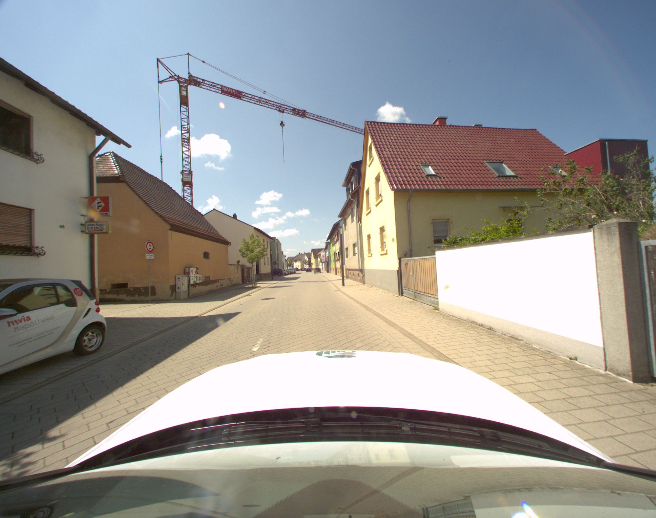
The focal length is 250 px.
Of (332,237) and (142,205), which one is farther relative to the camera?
(332,237)

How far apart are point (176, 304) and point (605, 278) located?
14.7 m

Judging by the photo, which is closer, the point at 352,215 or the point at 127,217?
the point at 127,217

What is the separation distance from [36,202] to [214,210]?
27.6 m

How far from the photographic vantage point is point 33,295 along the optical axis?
15.5ft

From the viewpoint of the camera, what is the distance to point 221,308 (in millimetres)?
10735

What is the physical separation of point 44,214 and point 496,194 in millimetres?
17677

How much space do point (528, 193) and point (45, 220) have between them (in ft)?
63.9

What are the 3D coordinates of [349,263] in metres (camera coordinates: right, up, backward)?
(1.68, -0.56, -25.08)

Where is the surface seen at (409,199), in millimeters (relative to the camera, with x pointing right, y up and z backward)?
(3551, 2630, -11305)

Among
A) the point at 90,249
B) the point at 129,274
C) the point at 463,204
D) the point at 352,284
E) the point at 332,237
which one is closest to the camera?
the point at 90,249

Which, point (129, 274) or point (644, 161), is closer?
point (644, 161)

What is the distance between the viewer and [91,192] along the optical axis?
8.95 metres

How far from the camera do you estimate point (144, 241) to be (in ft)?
44.8

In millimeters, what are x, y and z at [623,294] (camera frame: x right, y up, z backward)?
(3431, -429, -2898)

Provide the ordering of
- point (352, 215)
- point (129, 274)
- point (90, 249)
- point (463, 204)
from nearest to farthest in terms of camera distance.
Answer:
point (90, 249) → point (463, 204) → point (129, 274) → point (352, 215)

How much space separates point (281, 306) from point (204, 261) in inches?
451

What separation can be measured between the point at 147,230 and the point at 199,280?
4.55 m

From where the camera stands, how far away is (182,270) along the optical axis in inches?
597

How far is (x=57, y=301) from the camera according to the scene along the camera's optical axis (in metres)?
4.54

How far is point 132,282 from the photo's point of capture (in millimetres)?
13534

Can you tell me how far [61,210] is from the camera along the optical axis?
7.98 metres

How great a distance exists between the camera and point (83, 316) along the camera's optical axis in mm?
4877
